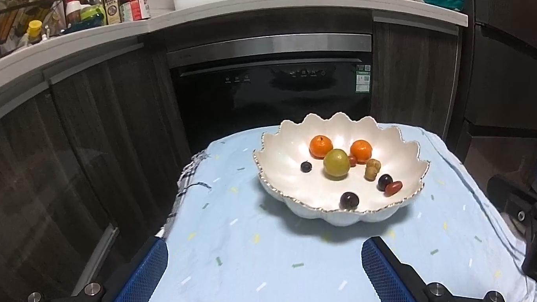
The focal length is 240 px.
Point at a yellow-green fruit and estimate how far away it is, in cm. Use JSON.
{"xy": [336, 160], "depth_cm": 38.5}
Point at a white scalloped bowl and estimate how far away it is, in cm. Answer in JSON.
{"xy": [310, 194], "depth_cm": 37.9}
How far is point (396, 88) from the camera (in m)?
0.618
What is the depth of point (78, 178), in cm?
34.3
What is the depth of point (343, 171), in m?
0.387
